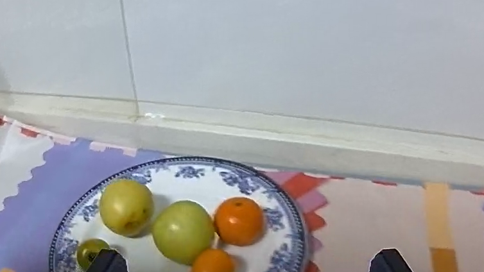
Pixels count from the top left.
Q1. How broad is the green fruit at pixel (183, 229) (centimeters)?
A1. 4.8

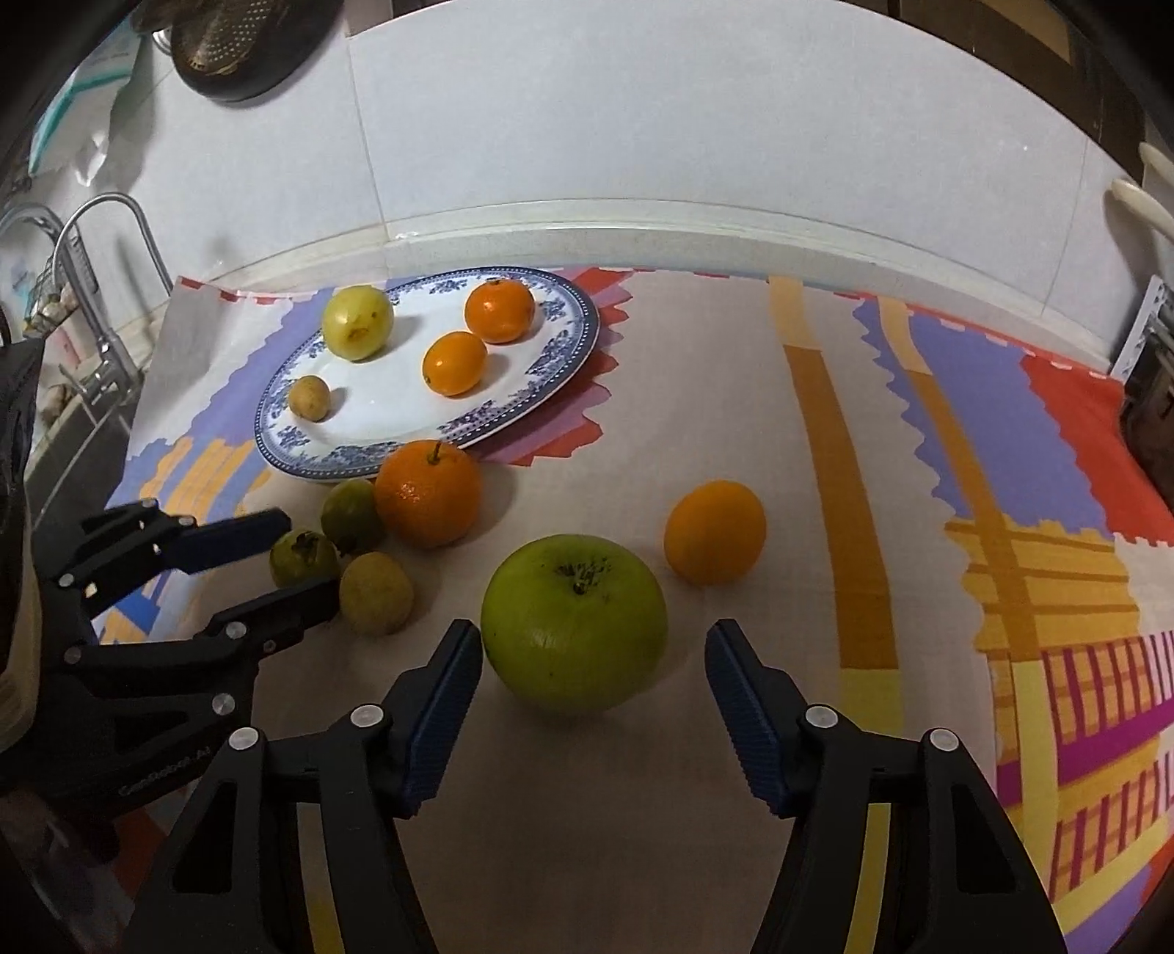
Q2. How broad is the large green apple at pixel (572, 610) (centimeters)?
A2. 4.7

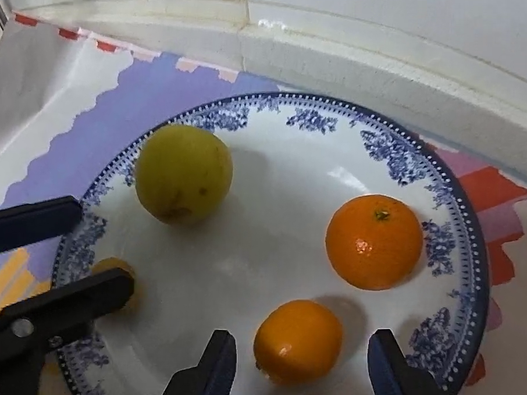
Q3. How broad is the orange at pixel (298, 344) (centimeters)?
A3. 3.2

